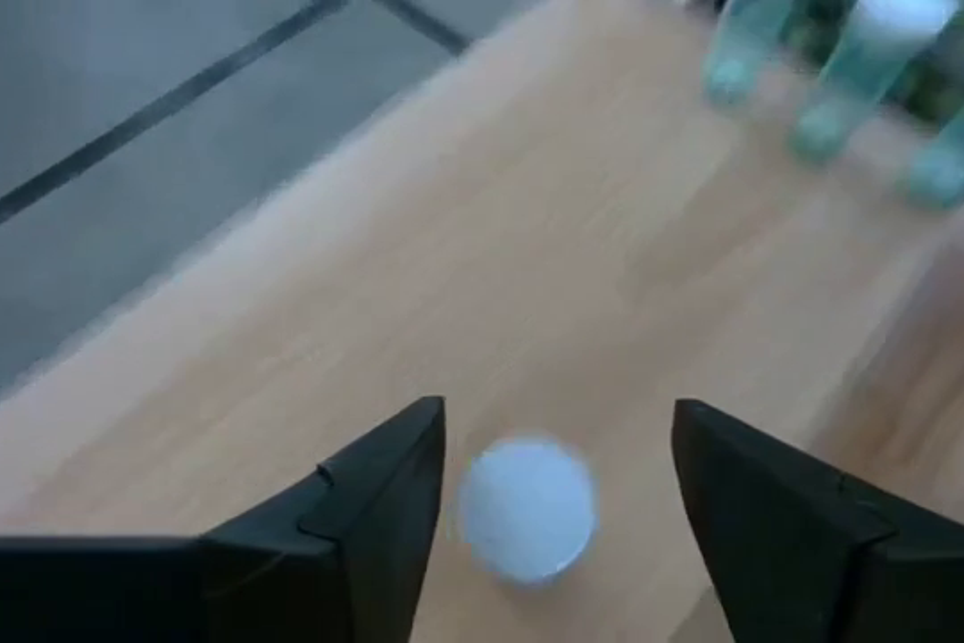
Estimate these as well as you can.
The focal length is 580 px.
**Say how far the tool tip is from the white cap at (900, 27). Use a full sentence.**
The distance separating the white cap at (900, 27) from the fingertips is 166 mm.

**Say how far the tool tip is from the pale teal bottle at (864, 74). Use a full sentence.**
The distance separating the pale teal bottle at (864, 74) from the fingertips is 173 mm.

